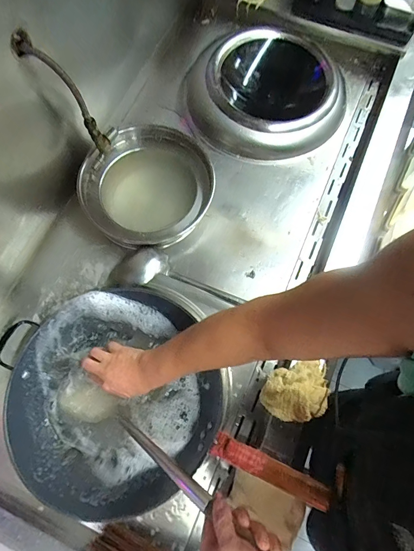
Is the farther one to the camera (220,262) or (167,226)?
(167,226)

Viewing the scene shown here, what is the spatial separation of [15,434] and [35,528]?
0.180 m

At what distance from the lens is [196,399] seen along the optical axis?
0.648 metres

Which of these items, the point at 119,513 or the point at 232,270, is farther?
the point at 232,270

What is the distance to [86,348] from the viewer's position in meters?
0.702

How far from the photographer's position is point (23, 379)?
0.648m

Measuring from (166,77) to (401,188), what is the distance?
705mm

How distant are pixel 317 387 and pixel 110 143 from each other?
67.3 centimetres

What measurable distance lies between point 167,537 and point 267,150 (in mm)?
883

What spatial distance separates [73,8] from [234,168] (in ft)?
1.755

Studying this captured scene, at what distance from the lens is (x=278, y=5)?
94.4cm

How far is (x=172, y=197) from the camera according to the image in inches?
34.77

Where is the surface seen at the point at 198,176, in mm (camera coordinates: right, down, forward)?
(-20, -239, 839)

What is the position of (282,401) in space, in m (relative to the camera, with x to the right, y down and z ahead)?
(0.137, 0.231, 0.634)

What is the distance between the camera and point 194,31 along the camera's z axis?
107.6cm

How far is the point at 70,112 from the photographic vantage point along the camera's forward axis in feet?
2.665

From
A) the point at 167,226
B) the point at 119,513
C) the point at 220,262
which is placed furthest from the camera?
the point at 167,226

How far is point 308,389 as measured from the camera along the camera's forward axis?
628 mm

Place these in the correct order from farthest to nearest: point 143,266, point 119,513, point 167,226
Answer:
point 167,226, point 143,266, point 119,513

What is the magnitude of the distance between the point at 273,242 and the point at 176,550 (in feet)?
2.158

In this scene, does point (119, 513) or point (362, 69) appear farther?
point (362, 69)

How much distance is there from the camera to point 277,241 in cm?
83.4

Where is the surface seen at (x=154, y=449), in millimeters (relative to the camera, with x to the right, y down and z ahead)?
(-85, 282, 561)
